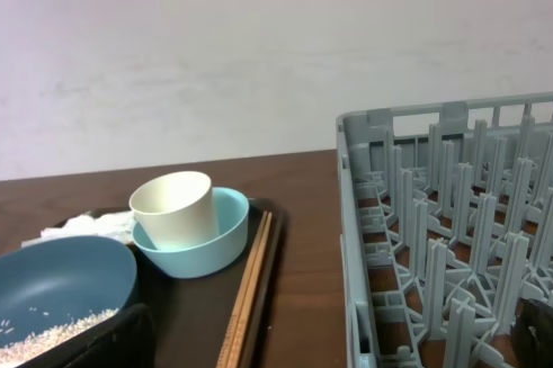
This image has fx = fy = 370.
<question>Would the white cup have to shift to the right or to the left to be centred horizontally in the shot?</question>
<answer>right</answer>
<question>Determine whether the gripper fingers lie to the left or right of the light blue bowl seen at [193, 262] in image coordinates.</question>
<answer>right</answer>
